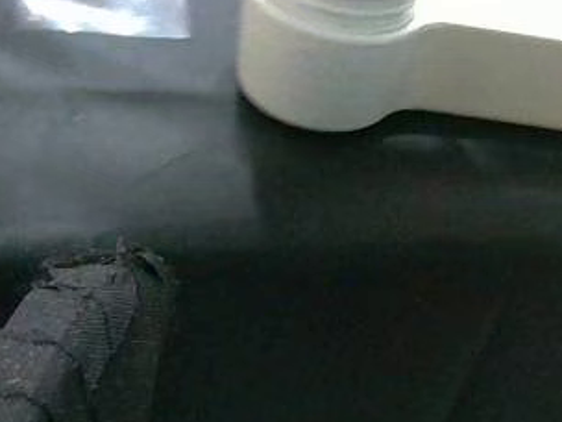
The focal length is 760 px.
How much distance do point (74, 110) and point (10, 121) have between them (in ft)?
0.047

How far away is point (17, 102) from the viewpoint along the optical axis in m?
0.182

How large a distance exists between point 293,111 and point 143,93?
0.128ft

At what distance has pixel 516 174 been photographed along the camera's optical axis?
208mm

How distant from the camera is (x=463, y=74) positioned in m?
0.213

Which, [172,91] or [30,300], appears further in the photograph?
[172,91]

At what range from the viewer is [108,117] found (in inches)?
7.25

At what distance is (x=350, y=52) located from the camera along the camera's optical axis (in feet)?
0.627

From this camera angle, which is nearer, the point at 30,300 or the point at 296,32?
the point at 30,300

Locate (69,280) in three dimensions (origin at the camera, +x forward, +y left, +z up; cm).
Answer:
(8.7, 2.3, -0.8)

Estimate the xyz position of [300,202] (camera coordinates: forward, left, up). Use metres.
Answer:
(0.183, -0.005, 0.002)

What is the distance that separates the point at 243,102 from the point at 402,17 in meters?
0.047

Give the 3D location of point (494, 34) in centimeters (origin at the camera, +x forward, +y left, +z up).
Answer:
(20.7, -6.1, 5.0)

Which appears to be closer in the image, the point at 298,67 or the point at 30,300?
the point at 30,300

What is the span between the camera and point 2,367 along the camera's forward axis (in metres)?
0.072

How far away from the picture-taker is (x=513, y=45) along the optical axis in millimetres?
209

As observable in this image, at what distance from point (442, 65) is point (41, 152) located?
10.9 centimetres

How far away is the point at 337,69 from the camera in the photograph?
0.632 feet

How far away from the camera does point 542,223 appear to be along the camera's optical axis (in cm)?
19.9

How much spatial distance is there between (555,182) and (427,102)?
44mm

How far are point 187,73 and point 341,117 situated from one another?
4.2cm
